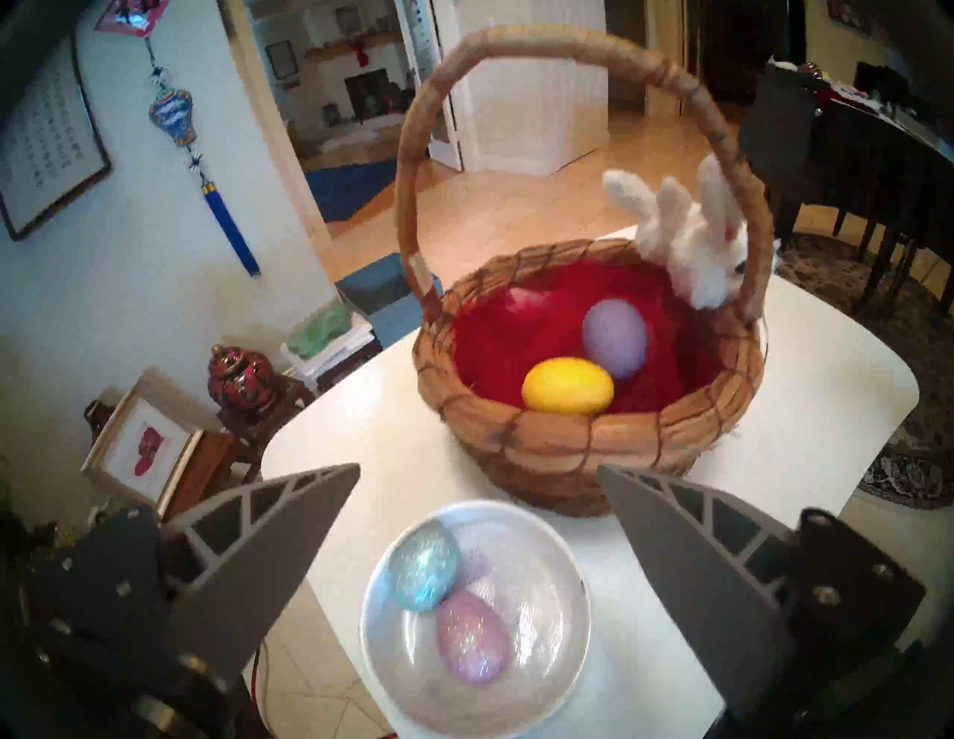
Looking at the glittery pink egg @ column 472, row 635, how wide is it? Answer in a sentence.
I'd say 5.1 cm.
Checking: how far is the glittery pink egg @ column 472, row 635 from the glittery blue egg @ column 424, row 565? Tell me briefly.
About 4.8 cm apart.
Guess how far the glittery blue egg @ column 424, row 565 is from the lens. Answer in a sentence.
That's 21.3 cm.
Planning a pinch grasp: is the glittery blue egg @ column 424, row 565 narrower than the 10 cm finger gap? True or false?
true
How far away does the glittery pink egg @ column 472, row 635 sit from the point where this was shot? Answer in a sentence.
The camera is 18.7 cm from the glittery pink egg @ column 472, row 635.
